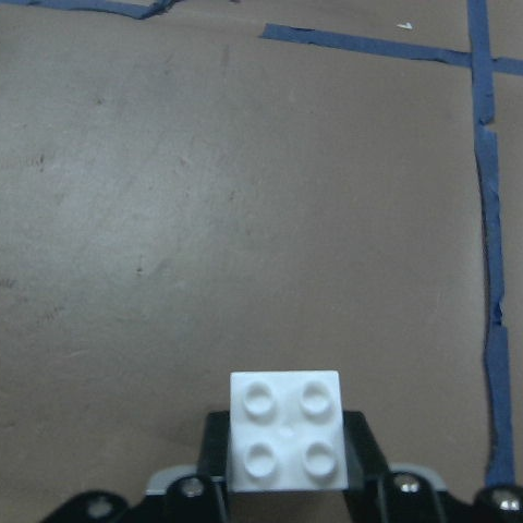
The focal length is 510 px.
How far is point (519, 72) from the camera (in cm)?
24.1
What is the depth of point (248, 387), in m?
0.146
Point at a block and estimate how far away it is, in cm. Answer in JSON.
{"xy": [287, 433], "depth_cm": 14.2}
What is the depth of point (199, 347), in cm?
18.1
